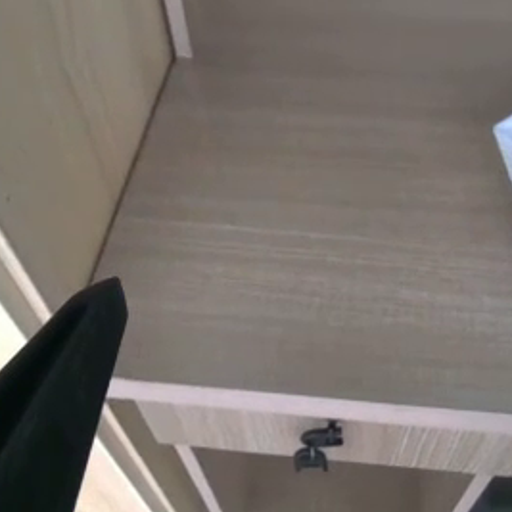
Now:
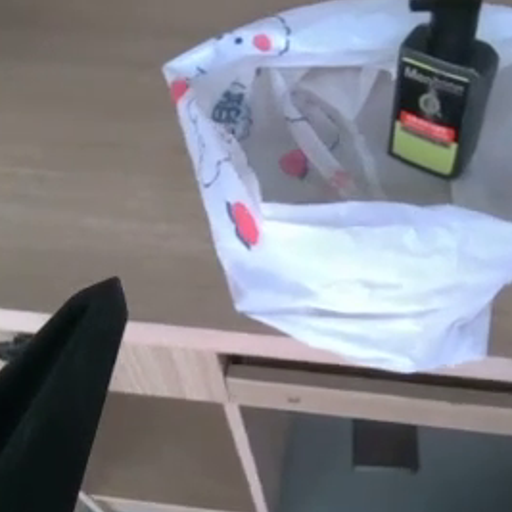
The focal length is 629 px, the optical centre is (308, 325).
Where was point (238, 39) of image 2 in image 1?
out of view
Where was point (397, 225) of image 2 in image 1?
out of view
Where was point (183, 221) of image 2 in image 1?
[510, 295]
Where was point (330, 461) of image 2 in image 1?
hidden
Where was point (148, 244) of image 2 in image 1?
[484, 323]
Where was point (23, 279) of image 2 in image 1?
[361, 365]
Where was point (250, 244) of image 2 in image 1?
out of view
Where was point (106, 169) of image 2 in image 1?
[405, 234]
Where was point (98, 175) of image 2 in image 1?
[398, 241]
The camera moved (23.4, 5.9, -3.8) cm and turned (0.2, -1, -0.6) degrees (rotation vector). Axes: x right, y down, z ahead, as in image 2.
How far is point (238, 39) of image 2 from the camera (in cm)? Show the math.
Match in image 1: out of view, so can't triangulate
Estimated depth: about 44.4 cm
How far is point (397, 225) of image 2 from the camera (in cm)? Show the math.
Match in image 1: out of view, so can't triangulate
Estimated depth: about 33.0 cm
